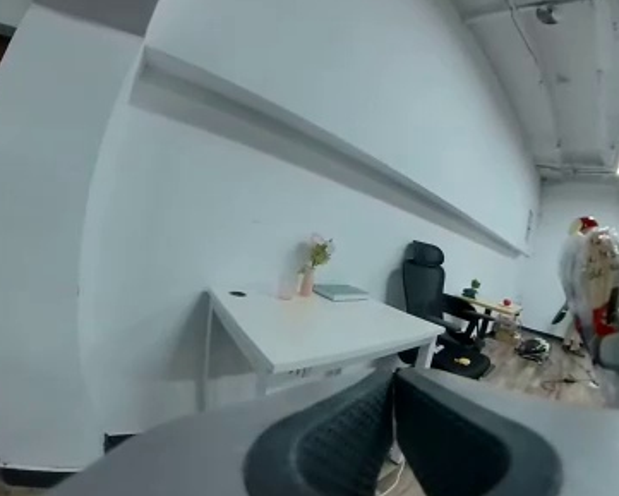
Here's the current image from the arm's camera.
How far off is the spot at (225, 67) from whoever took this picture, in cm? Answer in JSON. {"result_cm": 81.1}
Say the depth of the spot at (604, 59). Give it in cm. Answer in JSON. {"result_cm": 110.3}
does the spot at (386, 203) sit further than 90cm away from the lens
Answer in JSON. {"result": true}
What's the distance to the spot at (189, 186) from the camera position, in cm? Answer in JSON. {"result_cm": 98.9}
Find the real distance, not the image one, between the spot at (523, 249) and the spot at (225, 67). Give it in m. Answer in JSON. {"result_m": 4.662}
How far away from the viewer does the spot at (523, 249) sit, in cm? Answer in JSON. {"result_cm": 334.9}
